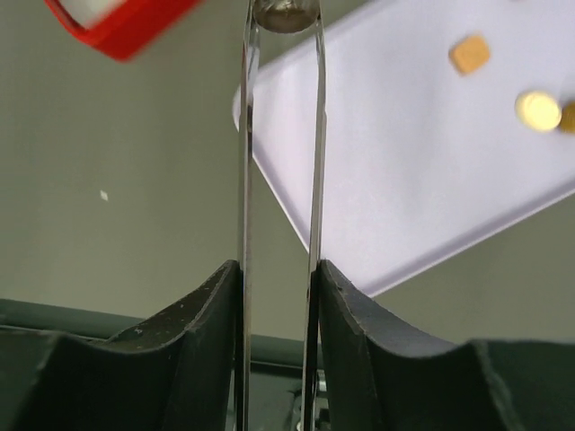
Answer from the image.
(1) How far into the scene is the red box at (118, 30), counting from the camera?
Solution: 26.6cm
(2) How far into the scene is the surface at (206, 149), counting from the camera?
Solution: 32.2cm
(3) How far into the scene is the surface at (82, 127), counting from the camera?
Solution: 32.4cm
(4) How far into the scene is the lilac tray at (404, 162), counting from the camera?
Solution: 31.3cm
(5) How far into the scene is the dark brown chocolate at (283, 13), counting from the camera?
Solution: 18.1cm
